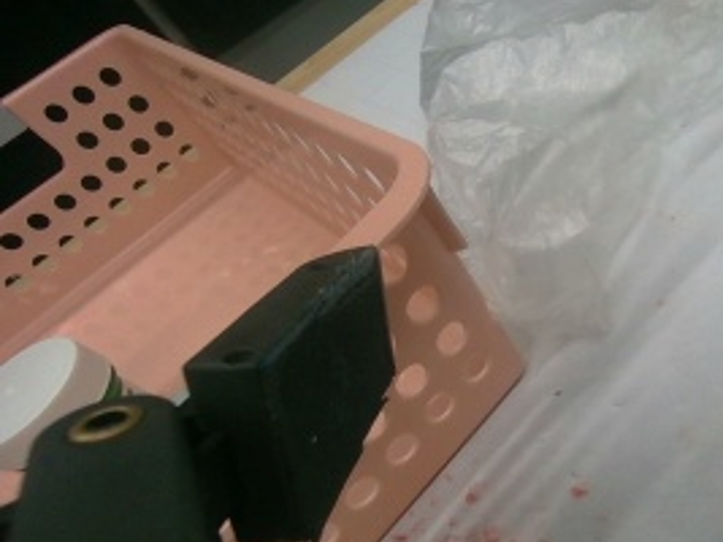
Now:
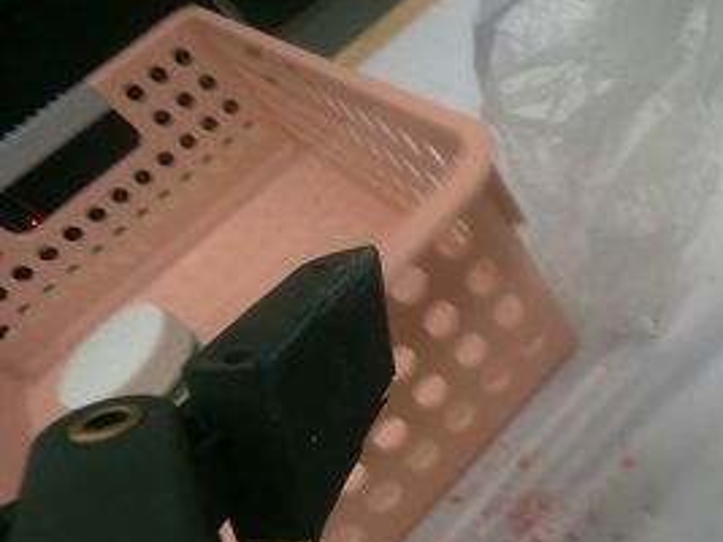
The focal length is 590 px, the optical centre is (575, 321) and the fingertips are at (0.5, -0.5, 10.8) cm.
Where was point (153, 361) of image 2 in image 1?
[64, 397]
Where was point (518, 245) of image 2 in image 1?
[460, 269]
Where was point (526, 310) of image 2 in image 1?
[470, 336]
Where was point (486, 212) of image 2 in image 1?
[425, 237]
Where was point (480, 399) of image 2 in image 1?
[423, 431]
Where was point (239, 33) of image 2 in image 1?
[173, 55]
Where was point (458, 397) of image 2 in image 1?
[400, 430]
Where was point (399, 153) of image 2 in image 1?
[338, 178]
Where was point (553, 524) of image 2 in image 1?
out of view
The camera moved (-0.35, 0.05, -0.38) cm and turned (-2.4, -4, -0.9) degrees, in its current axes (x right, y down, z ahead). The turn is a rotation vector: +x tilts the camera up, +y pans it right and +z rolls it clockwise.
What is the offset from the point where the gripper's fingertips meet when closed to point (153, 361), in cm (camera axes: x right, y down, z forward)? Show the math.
Same point in image 1: (64, 397)
Lens distortion: small
With the camera's turn undone = (64, 397) rotated by (2.4, 4, 0.9) degrees = (133, 361)
Parallax in x = 133 − 153 = -20 px
Pixels from centre = 133 − 575 = -442 px
Depth = (focal length × move right − pixels from centre × move ahead) ÷ parallax = (590 × (-0.35) − (-442) × (-0.38)) ÷ (-20) = (-206.5 − 167.96) ÷ (-20) = -374.46 ÷ (-20) = 18.7 cm
Right of the camera = (x − centre x) × depth ÷ focal length = (153 − 575) × 18.7 ÷ 590 = -13.4 cm
Down from the camera = (y − centre y) × depth ÷ focal length = (361 − 321) × 18.7 ÷ 590 = 1.3 cm
Offset = (right, down, depth) − fingertips = (-13.4, 1.3, 18.7) − (0.5, -0.5, 10.8) = (-13.9, 1.8, 7.9) cm
Between the fingers? no
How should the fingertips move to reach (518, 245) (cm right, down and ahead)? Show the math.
Same point in image 1: (460, 269)
Lens distortion: small
With the camera's turn undone = (460, 269) rotated by (2.4, 4, 0.9) degrees = (503, 243)
Parallax in x = 503 − 518 = -15 px
Pixels from centre = 503 − 575 = -72 px
Depth = (focal length × move right − pixels from centre × move ahead) ÷ parallax = (590 × (-0.35) − (-72) × (-0.38)) ÷ (-15) = (-206.5 − 27.36) ÷ (-15) = -233.86 ÷ (-15) = 15.6 cm
Right of the camera = (x − centre x) × depth ÷ focal length = (518 − 575) × 15.6 ÷ 590 = -1.5 cm
Down from the camera = (y − centre y) × depth ÷ focal length = (245 − 321) × 15.6 ÷ 590 = -2.0 cm
Offset = (right, down, depth) − fingertips = (-1.5, -2.0, 15.6) − (0.5, -0.5, 10.8) = (-2.0, -1.5, 4.8) cm
Between the fingers? no
